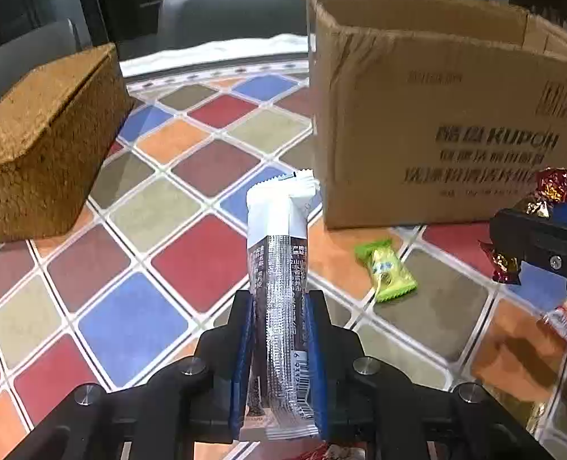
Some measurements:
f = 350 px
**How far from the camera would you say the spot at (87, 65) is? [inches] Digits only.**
12.8

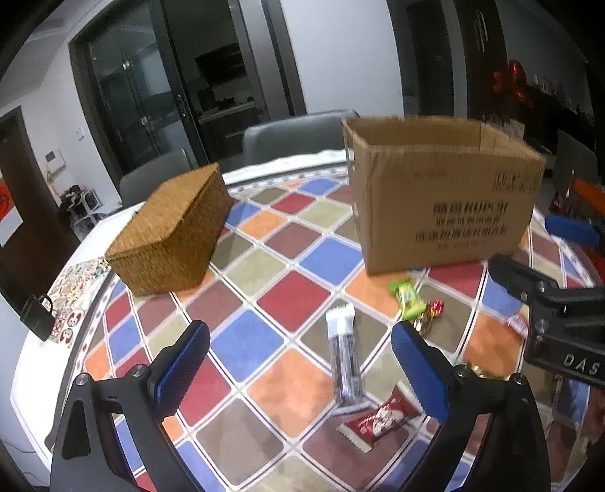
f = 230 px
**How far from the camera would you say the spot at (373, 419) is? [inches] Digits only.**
5.5

